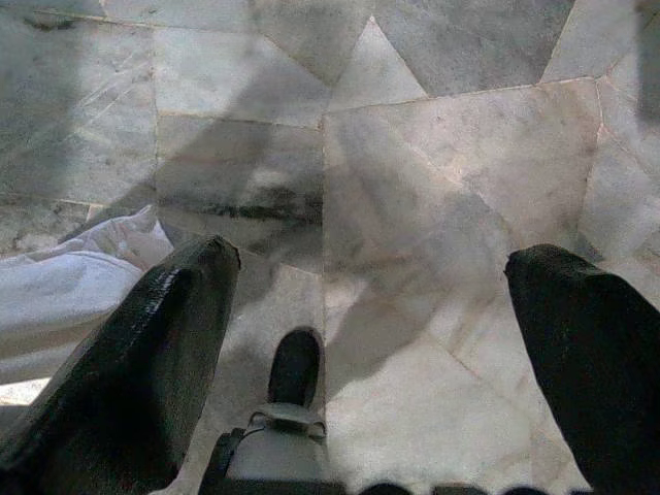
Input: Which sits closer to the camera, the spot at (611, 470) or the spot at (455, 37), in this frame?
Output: spot at (611, 470)
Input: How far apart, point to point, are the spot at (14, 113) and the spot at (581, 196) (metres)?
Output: 0.945
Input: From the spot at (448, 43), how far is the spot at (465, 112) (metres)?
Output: 0.125
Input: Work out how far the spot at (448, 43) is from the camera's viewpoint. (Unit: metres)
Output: 0.709
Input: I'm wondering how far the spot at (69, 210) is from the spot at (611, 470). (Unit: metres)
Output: 0.751
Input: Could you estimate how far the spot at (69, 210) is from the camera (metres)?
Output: 0.654
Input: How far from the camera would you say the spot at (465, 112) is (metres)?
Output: 0.700
